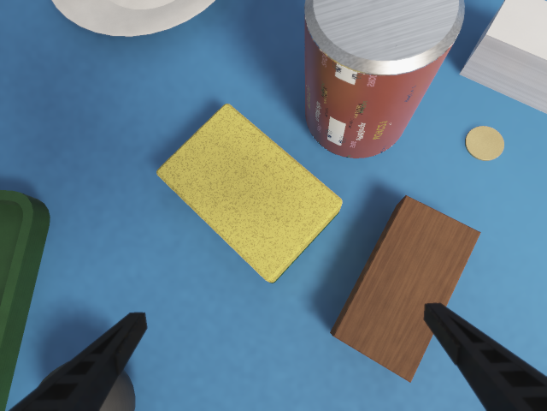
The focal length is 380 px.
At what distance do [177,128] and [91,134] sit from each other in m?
0.07

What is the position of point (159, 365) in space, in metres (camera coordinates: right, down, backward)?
(-0.075, 0.105, -0.248)

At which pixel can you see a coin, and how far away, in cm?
[484,143], 26.4 cm

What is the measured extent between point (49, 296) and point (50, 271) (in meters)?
0.02

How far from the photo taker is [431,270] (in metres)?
0.22

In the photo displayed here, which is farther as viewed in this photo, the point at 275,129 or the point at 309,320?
the point at 275,129

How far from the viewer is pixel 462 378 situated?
0.23 meters

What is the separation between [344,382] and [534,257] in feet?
0.48

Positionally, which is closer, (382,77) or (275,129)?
(382,77)

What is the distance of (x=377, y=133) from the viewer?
0.23m

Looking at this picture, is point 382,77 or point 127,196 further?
point 127,196

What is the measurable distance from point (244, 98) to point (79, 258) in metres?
0.17

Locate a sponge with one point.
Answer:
(250, 192)

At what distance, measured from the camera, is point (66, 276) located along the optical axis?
26.8cm

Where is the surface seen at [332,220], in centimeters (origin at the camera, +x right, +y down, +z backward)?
(4.1, 1.0, -26.2)

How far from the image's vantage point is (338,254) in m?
0.26

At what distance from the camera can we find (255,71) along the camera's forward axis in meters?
0.30

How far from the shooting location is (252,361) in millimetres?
243

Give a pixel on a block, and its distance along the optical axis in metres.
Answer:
(403, 285), 0.221 metres

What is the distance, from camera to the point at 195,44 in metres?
0.31

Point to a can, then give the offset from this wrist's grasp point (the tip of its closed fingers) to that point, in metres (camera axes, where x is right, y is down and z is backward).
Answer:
[372,68], offset (0.040, -0.099, -0.041)
